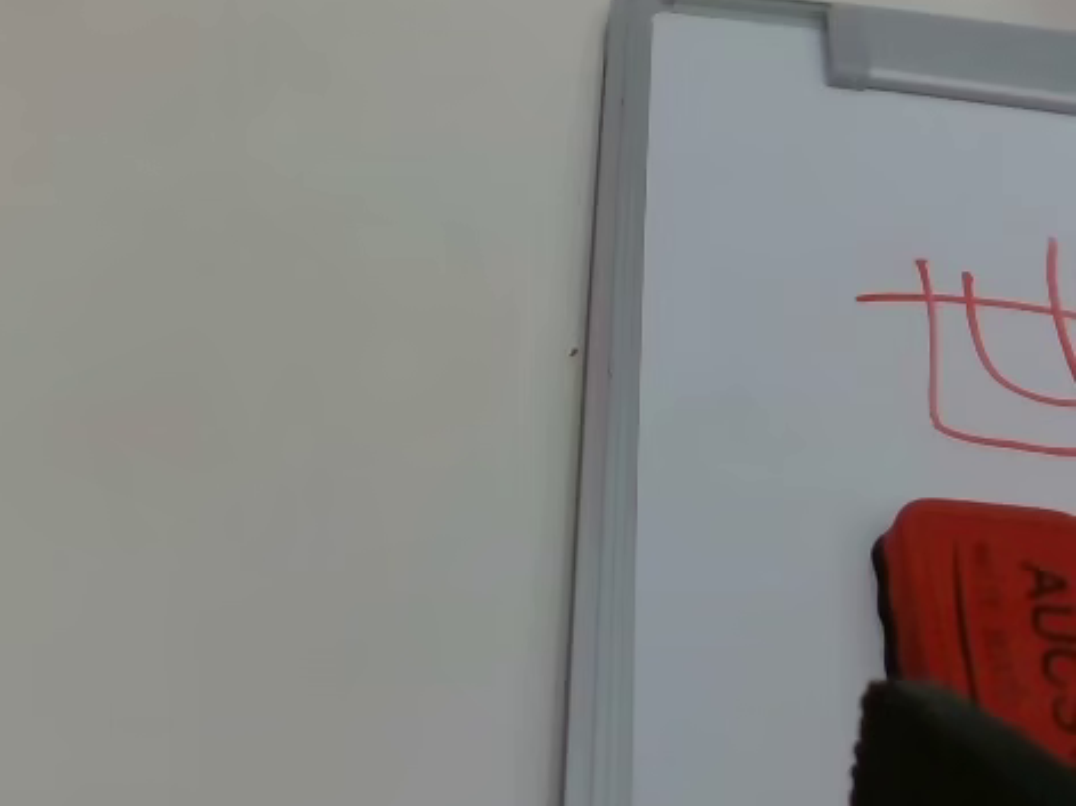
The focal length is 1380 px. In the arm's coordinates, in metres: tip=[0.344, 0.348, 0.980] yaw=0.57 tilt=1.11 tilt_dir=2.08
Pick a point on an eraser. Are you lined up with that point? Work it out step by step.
Eraser: at (985, 606)
Where the gripper would land, going straight down: below the picture
Gap right in the picture: about 0.187 m
Gap up in the picture: about 0.142 m
Picture right, in the arm's axes = (cos(yaw), sin(yaw)) = (cos(0.57), sin(0.57)) = (0.842, 0.540)
Picture up, in the arm's axes = (-sin(yaw), cos(yaw)) = (-0.540, 0.842)
Move = gap right * picture right + gap up * picture up = 0.187 * (0.842, 0.540) + 0.142 * (-0.540, 0.842) = (0.081, 0.221) m
New position = tip + move = (0.344, 0.348) + (0.081, 0.221) = (0.425, 0.569) m
Distance to move = sqrt(0.081^2 + 0.221^2) = 0.235 m
Lined up (within 0.02 m)? 0.235 >= 0.02, so no
